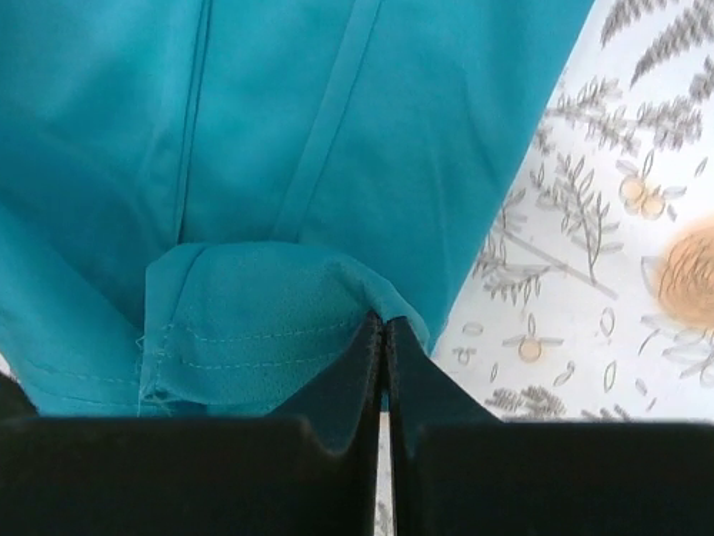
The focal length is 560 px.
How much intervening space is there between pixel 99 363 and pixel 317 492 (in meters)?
0.150

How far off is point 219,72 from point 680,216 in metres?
0.189

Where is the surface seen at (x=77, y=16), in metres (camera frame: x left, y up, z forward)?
(0.113, 0.102, 0.229)

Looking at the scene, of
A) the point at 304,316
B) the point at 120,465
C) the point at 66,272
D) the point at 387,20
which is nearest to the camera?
the point at 120,465

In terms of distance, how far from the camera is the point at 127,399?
0.176 metres

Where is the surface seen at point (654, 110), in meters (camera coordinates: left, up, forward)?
(-0.109, 0.058, 0.197)

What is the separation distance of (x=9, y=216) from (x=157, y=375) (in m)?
0.071

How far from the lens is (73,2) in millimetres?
228

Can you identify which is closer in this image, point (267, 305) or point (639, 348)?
point (267, 305)

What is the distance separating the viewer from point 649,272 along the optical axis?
0.704ft

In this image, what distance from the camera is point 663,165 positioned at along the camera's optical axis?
20.2 cm

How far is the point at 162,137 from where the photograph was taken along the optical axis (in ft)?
0.773

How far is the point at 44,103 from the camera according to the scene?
0.239m

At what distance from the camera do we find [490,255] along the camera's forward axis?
0.227 m

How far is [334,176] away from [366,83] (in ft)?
0.125

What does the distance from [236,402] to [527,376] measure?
0.134 meters

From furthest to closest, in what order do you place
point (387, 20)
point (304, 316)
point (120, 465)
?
1. point (387, 20)
2. point (304, 316)
3. point (120, 465)

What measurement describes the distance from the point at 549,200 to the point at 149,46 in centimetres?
17.1

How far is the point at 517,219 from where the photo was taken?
22.0cm

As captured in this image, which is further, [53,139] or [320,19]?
[53,139]

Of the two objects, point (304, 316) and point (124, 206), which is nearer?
point (304, 316)

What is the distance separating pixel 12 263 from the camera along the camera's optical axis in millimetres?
171

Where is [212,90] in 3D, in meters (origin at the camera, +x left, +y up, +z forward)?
(0.058, 0.072, 0.228)
